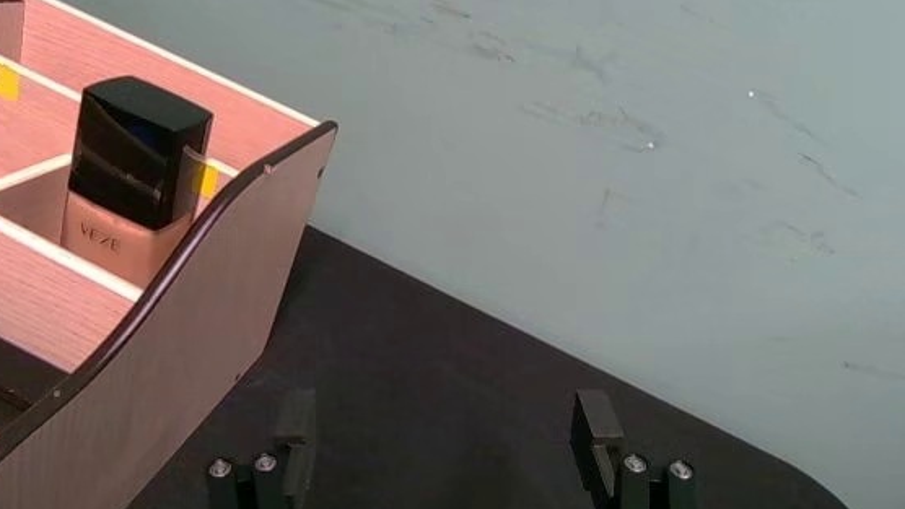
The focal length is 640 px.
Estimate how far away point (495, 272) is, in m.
0.49
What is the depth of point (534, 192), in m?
0.46
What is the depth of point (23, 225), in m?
0.24
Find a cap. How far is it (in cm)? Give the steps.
Location: (139, 147)
Opposite edges: (127, 219), (151, 84)
Span in the image = sqrt((151 - 127)^2 + (219 - 84)^2) = 137 px
Physical span: about 4.8 cm
Depth = focal length * physical span / span in the image = 640 * 4.8 / 137 = 22.4 cm
